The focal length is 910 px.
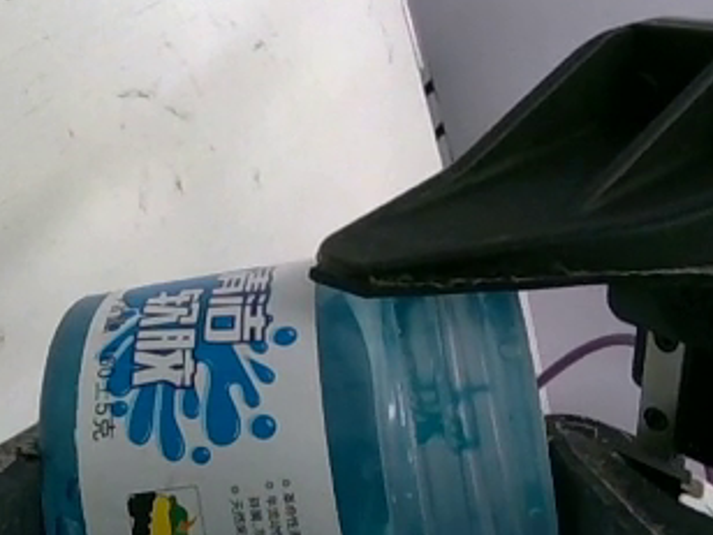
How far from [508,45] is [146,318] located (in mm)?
488

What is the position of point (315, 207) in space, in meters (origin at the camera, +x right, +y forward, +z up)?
(-0.019, 0.428, 0.027)

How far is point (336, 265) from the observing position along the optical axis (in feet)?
0.404

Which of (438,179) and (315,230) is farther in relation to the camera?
(315,230)

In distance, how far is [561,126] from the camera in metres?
0.151

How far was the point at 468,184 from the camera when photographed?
0.136 m

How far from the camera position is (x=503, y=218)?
0.124 m

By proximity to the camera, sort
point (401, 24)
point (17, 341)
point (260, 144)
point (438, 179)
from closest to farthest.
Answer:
point (438, 179) < point (17, 341) < point (260, 144) < point (401, 24)

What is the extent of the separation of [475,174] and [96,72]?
20.1 centimetres

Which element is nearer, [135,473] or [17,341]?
[135,473]

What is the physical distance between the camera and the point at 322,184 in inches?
17.13

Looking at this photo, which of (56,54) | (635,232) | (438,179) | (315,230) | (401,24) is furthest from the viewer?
(401,24)

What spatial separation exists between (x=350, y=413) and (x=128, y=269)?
0.691 feet

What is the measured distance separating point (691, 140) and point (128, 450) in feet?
0.303

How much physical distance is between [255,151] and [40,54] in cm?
11.8

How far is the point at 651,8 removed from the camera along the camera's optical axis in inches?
21.28

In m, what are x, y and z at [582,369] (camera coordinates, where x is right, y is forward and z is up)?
(0.177, 0.714, -0.081)

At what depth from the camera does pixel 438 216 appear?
5.00 inches

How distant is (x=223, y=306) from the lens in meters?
0.130

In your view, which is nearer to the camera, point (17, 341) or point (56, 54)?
point (17, 341)

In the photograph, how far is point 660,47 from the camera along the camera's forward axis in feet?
0.511

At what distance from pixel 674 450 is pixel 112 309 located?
123mm

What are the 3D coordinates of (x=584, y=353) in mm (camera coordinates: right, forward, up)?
(177, 705, -67)
